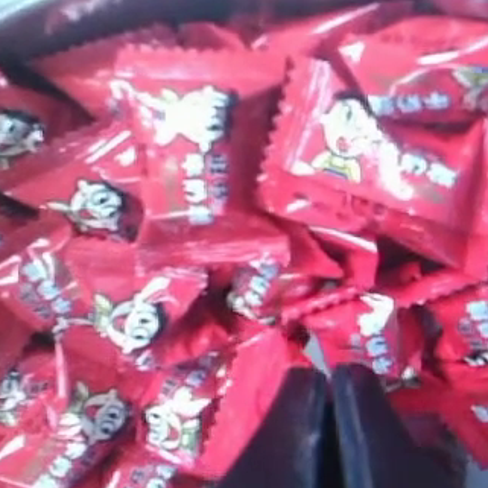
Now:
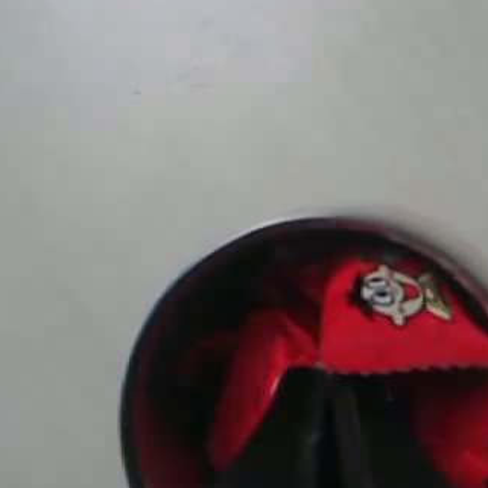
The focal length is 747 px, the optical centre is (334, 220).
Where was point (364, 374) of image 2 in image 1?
on the gripper
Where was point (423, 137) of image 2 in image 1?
out of view
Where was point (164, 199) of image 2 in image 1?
out of view
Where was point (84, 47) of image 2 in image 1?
out of view
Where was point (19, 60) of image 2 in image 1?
out of view
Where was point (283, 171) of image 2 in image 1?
out of view
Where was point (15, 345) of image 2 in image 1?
out of view
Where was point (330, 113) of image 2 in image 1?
out of view
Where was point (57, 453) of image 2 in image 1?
out of view
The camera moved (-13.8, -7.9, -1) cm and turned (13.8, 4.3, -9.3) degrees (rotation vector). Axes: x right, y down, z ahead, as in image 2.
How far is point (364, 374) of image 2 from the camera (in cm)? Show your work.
In image 1: it moves with the camera, so can't triangulate
Estimated depth ≈ 11.1 cm
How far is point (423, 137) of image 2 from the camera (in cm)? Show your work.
In image 1: out of view, so can't triangulate
Estimated depth ≈ 19.9 cm
